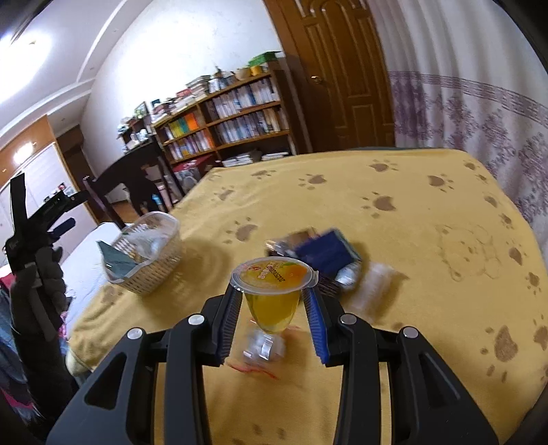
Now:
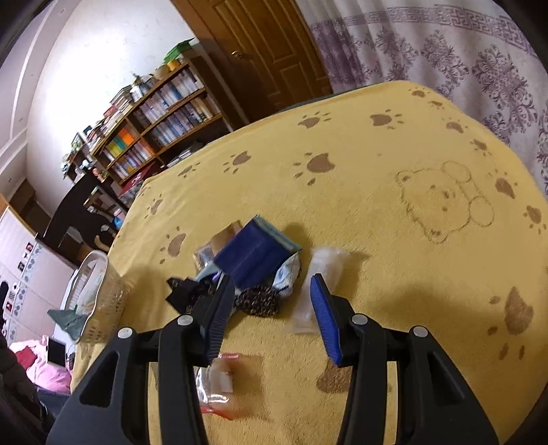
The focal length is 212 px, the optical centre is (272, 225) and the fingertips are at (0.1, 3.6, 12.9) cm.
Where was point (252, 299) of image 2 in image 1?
[323, 284]
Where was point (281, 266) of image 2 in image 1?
[343, 267]
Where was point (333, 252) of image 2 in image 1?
[385, 268]
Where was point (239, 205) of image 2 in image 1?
[312, 216]
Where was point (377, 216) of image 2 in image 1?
[419, 252]
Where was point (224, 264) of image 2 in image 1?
[302, 255]
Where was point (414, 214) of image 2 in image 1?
[445, 258]
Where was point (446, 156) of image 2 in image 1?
[478, 222]
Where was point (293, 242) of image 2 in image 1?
[358, 254]
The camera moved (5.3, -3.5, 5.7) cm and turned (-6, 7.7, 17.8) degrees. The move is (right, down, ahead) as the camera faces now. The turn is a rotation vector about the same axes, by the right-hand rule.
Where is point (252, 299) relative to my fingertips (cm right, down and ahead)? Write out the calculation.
In image 1: (323, 284)
Lens distortion: small
Without the rotation = (323, 284) rotated by (6, -7.7, -17.8) degrees = (305, 247)
Disparity in x = 305 - 252 = 53 px
Pixels from centre = 305 - 272 = 33 px
Depth = (focal length * move right - pixels from centre * move ahead) / disparity = (212 * 5.3 - 33 * 5.7) / 53 = (1123.6 - 188.1) / 53 = 935.5 / 53 = 17.7 cm
Right of the camera: about -1.7 cm
Down from the camera: about 6.5 cm
Offset = (right, down, depth) - fingertips = (-1.7, 6.5, 17.7) - (0.1, 3.6, 12.9) = (-1.8, 2.9, 4.8) cm
If I closed now, would that point be between the fingertips? no
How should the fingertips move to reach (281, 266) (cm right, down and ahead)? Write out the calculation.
In image 1: (343, 267)
Lens distortion: small
Without the rotation = (343, 267) rotated by (6, -7.7, -17.8) degrees = (318, 225)
Disparity in y = 225 - 266 = -41 px
Pixels from centre = 225 - 225 = 0 px
Depth = (focal length * move down - pixels from centre * move ahead) / disparity = (212 * (-3.5) - 0 * 5.7) / (-41) = (-742 - 0) / (-41) = -742 / (-41) = 18.1 cm
Right of the camera = (x - centre x) * depth / focal length = (281 - 272) * 18.1 / 212 = 0.8 cm
Down from the camera = (y - centre y) * depth / focal length = (266 - 225) * 18.1 / 212 = 3.5 cm
Offset = (right, down, depth) - fingertips = (0.8, 3.5, 18.1) - (0.1, 3.6, 12.9) = (0.7, -0.1, 5.2) cm
If I closed now, would that point be between the fingertips? no
